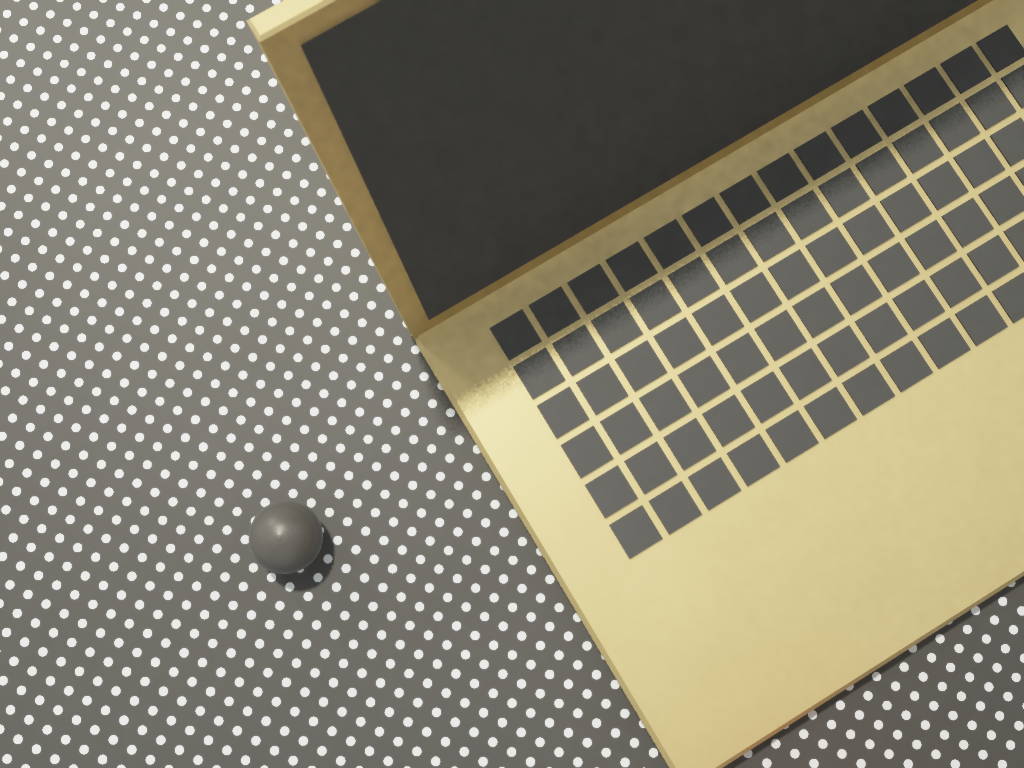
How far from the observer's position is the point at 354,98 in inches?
12.24

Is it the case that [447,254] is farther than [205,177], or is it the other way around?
[205,177]

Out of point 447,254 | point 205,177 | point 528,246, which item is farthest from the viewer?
point 205,177

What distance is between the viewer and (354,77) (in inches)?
11.96

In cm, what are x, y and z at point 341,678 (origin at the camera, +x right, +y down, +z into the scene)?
(-7.0, 12.1, 44.9)

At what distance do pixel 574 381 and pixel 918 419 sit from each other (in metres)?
0.143

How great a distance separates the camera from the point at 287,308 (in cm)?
47.1

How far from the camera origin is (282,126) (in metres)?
0.482

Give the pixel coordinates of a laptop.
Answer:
(707, 310)

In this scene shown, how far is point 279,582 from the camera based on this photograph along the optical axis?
454mm

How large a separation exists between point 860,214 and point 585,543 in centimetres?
18.2

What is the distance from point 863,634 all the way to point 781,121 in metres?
0.217

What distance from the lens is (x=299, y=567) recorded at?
436 mm

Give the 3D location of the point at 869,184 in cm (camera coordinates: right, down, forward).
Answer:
(15.2, -8.5, 46.8)

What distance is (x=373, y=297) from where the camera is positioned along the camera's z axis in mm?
472

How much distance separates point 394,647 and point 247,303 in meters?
0.158

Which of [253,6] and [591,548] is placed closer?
[591,548]

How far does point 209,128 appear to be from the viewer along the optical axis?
482mm
